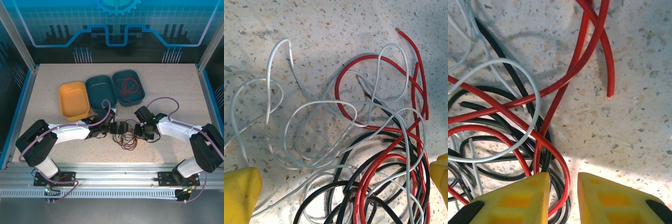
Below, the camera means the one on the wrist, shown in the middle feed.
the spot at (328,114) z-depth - 14.2 cm
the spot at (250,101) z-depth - 12.0 cm
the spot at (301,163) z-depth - 13.1 cm
